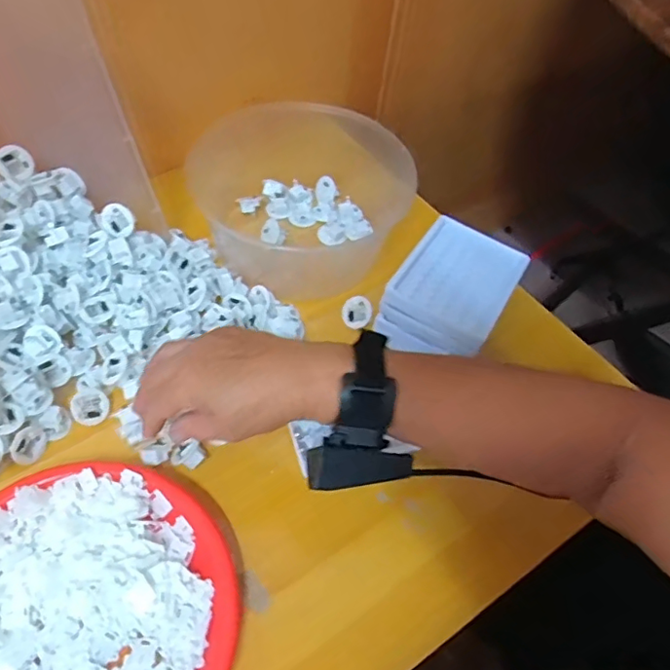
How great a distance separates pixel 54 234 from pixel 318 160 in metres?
0.369

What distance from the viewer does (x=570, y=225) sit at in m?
1.404

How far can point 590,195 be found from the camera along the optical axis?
131.1cm

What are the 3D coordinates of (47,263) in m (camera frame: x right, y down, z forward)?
(-0.276, -0.068, 0.513)

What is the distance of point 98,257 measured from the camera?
0.525 m

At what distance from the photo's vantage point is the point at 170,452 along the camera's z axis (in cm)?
45.9

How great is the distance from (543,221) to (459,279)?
100.1 cm

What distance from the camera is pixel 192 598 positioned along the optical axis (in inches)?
15.07

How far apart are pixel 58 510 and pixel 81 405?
0.328 feet

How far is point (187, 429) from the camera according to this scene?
390 mm

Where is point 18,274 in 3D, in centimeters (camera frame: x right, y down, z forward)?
(-29.0, -5.6, 48.9)

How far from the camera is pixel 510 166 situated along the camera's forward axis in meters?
1.397

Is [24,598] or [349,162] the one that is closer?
[24,598]

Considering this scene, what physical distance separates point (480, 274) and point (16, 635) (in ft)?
1.589

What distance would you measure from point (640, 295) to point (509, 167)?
480 mm

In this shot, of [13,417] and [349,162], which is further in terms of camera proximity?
[349,162]

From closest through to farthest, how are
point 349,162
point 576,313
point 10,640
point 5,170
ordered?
point 10,640 → point 5,170 → point 349,162 → point 576,313

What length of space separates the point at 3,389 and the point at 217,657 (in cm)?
27.7

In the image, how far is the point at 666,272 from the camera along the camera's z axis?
1.367m

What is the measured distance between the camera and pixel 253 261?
554 mm

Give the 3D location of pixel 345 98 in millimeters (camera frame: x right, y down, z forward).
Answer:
(13, -351, 849)

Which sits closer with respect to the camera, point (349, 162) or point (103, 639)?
point (103, 639)

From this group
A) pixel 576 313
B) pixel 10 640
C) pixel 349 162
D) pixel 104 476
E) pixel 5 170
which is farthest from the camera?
pixel 576 313
